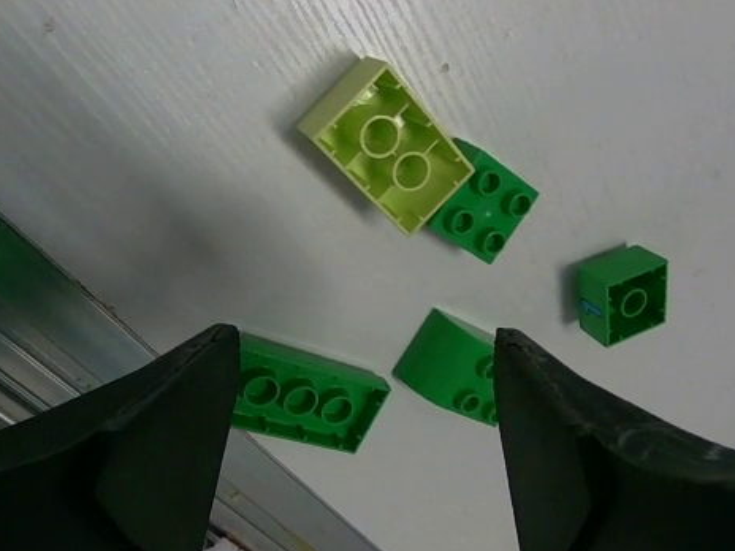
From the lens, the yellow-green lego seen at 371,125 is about 8 inches away.
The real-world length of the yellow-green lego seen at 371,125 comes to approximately 2 inches.
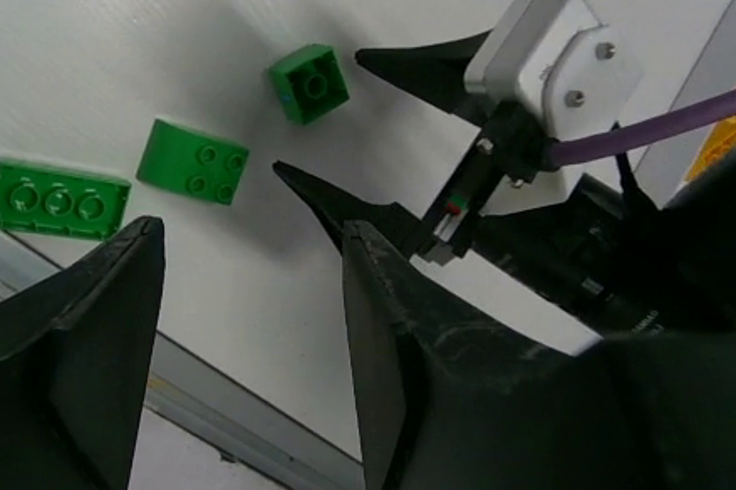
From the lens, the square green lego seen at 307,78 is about 14 inches away.
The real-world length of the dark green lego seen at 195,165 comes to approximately 2 inches.
